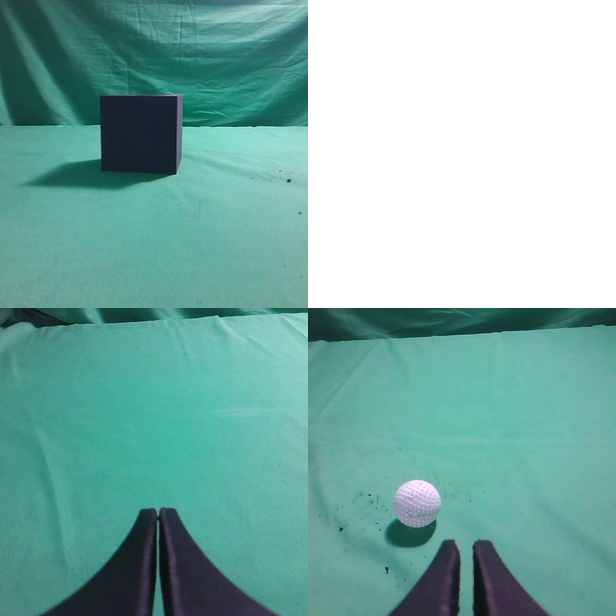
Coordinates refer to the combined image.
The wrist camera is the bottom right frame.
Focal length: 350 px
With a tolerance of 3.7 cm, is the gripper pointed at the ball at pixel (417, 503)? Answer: no
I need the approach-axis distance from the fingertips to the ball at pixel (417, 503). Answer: 13.8 cm
